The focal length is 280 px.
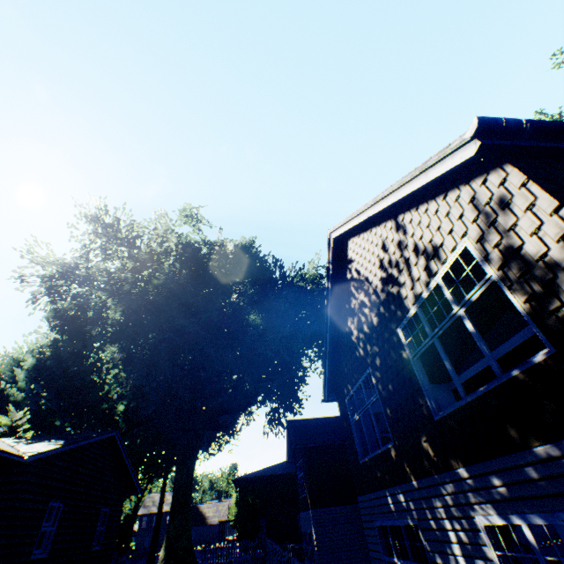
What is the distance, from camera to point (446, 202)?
200 inches

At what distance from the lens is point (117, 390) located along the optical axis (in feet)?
64.1

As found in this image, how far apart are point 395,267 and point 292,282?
20484 millimetres

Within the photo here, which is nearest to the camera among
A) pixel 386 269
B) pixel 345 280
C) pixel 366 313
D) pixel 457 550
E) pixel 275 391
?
pixel 457 550

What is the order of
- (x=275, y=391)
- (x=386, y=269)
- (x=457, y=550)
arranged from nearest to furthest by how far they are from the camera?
(x=457, y=550), (x=386, y=269), (x=275, y=391)

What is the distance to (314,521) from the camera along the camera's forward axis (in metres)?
16.7

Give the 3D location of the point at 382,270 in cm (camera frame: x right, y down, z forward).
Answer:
(268, -29, 755)

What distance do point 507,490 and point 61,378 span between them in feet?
79.2

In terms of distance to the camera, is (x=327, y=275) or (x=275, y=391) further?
(x=275, y=391)

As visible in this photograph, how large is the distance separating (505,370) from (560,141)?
33.0 ft

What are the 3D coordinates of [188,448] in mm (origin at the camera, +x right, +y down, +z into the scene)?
(-8060, 14342, 24219)

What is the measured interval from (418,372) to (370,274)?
10.1ft

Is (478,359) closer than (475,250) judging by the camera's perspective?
No

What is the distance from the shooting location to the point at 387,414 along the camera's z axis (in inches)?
292

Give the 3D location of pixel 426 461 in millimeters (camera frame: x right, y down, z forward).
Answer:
(2978, 3684, 5793)

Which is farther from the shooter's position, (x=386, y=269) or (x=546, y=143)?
(x=386, y=269)

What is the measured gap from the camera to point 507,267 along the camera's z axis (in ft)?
12.9

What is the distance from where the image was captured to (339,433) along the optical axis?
20344 mm

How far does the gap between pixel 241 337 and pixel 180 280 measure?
7455mm

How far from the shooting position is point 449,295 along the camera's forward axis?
16.5ft

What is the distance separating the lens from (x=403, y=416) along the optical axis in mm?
6656

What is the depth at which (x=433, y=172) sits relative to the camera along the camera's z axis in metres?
4.82

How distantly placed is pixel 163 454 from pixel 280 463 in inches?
1223
